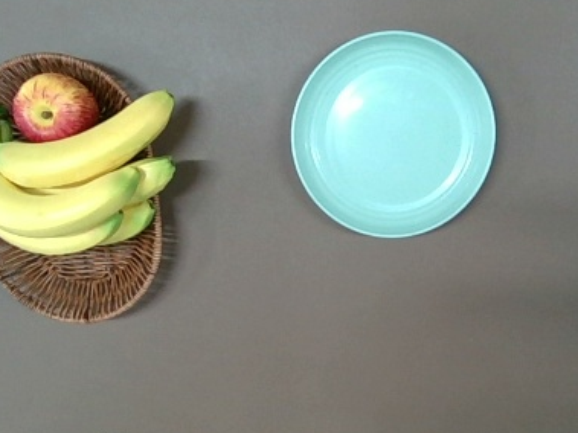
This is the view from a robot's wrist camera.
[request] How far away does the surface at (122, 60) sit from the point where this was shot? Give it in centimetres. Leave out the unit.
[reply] 63.4
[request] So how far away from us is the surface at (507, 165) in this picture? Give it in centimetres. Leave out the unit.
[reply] 58.2
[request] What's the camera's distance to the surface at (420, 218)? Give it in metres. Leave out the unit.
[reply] 0.589
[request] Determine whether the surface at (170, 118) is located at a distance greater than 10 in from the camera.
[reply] Yes.
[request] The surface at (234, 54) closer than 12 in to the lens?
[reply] No.
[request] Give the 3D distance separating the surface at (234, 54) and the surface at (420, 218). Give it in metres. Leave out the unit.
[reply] 0.251
